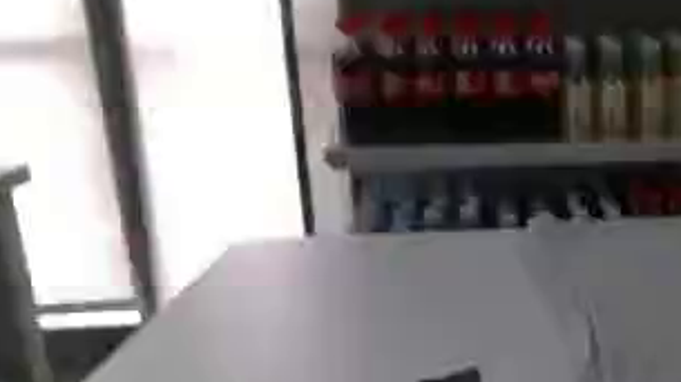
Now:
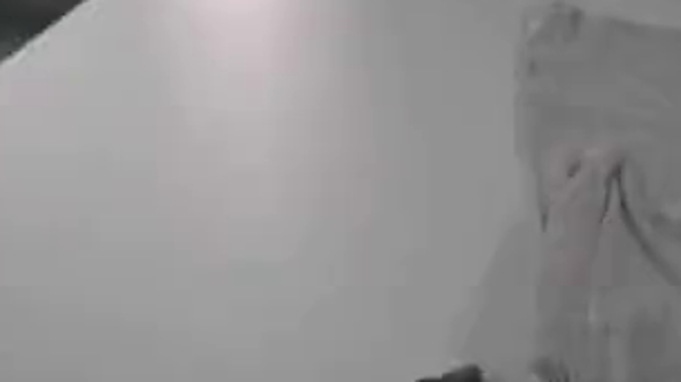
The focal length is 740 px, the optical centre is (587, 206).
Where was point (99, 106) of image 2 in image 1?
[192, 361]
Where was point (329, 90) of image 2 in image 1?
[348, 328]
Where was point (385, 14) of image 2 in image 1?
[384, 275]
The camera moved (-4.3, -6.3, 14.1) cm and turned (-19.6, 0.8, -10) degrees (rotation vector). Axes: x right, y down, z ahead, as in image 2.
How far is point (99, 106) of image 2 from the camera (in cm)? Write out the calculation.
Same point in image 1: (192, 361)
Lens distortion: small
With the camera's turn undone = (192, 361) rotated by (19.6, -0.8, 10) degrees = (178, 34)
Shift in x = 178 - 99 = 79 px
Pixels from centre = 178 - 587 = -409 px
Depth = (focal length * move right - pixels from centre * move ahead) / shift = (740 * (-4.3) - (-409) * 14.1) / 79 = (-3182 - (-5766.9)) / 79 = 2584.9 / 79 = 32.7 cm
